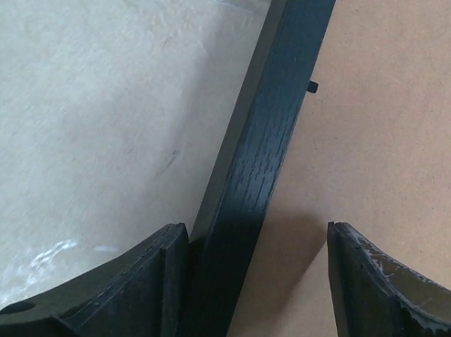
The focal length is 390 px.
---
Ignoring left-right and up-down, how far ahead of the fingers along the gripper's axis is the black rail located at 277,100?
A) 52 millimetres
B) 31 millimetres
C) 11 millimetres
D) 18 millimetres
B
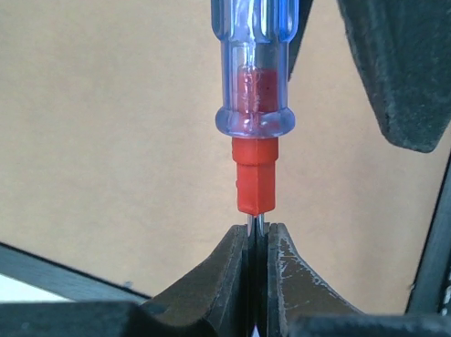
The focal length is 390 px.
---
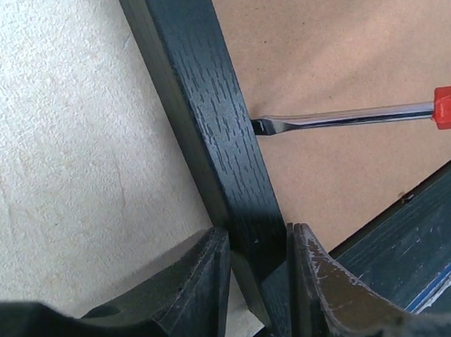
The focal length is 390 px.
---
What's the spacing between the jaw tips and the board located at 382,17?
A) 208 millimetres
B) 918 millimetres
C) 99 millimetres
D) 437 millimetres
C
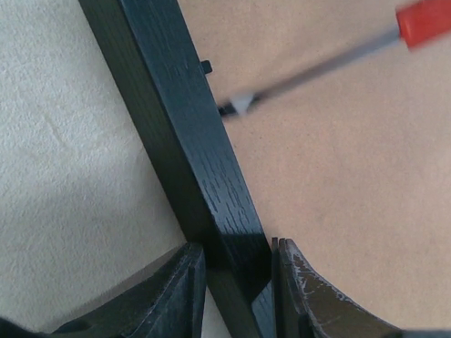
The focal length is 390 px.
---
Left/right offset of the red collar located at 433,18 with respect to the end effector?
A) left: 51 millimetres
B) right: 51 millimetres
B
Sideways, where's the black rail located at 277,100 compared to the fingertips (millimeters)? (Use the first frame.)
Right: 6 millimetres.
